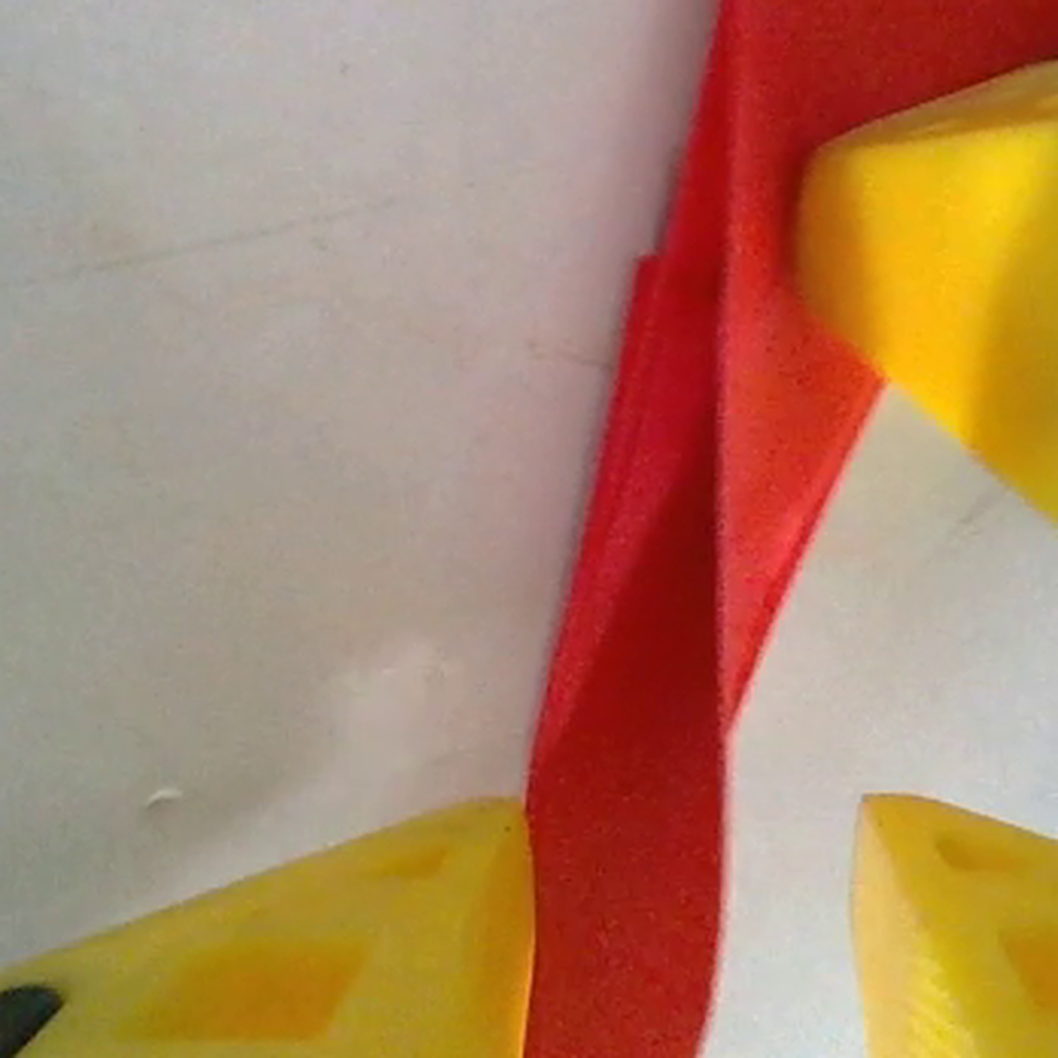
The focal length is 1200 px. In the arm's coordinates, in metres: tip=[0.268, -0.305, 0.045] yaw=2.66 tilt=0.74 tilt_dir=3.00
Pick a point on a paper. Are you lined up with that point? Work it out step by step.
Paper: at (670, 688)
Spot straight below the gripper: (501, 731)
Gap right in the picture ≈ 0.018 m
Gap up in the picture ≈ -0.001 m
Picture right, in the arm's axes = (cos(yaw), sin(yaw)) = (cos(2.66), sin(2.66)) = (-0.886, 0.463)
Picture up, in the arm's axes = (-sin(yaw), cos(yaw)) = (-0.463, -0.886)
Move = gap right · picture right + gap up · picture up = 0.018 · (-0.886, 0.463) + (-0.001) · (-0.463, -0.886) = (-0.015, 0.009) m
Target = tip + move = (0.268, -0.305) + (-0.015, 0.009) = (0.253, -0.296) m
Length of the move = √((-0.015)² + 0.009²) = 0.017 m
Lined up (within 0.02 m)? 0.017 < 0.02, so yes
